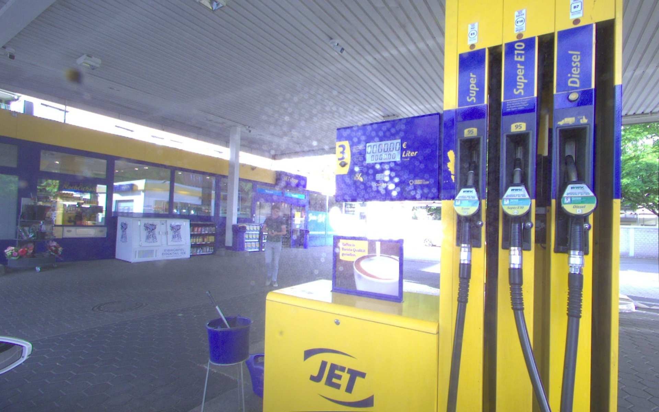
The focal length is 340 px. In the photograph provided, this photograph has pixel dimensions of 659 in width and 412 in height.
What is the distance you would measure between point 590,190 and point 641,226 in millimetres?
173

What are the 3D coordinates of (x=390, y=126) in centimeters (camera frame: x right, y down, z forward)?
(28, -38, 155)

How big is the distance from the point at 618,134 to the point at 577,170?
189mm

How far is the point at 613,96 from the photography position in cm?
110

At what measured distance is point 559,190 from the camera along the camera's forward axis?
118cm

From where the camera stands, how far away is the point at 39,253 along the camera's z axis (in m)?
7.55

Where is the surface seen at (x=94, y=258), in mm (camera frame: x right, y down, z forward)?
(-6565, 1229, 9381)

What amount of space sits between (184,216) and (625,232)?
12.2 m

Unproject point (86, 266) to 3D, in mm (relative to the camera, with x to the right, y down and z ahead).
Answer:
(-6008, 1286, 8315)

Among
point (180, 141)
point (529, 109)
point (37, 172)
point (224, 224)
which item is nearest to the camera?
point (529, 109)

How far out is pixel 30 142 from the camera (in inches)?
324

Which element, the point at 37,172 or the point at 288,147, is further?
the point at 288,147

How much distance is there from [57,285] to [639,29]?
8.47 meters

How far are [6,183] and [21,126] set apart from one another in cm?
134

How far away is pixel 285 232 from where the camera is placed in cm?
792

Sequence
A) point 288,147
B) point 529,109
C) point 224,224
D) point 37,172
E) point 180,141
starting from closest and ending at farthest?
point 529,109
point 37,172
point 224,224
point 288,147
point 180,141

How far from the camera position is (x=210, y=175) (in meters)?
12.6

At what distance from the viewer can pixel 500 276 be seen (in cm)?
739

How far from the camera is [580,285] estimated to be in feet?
22.7

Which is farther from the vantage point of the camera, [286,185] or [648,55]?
[286,185]

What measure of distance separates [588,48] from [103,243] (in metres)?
11.3

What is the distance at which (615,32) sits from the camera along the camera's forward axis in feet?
3.53

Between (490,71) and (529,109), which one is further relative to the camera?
(490,71)
